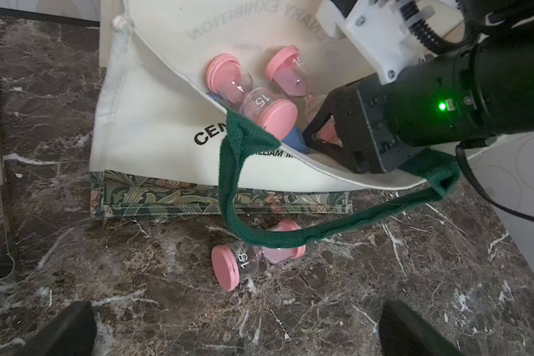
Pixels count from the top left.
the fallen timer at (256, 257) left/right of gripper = right
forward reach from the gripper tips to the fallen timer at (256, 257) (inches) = 7
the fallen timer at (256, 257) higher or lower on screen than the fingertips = higher
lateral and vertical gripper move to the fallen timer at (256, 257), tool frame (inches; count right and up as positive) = (1, -6)
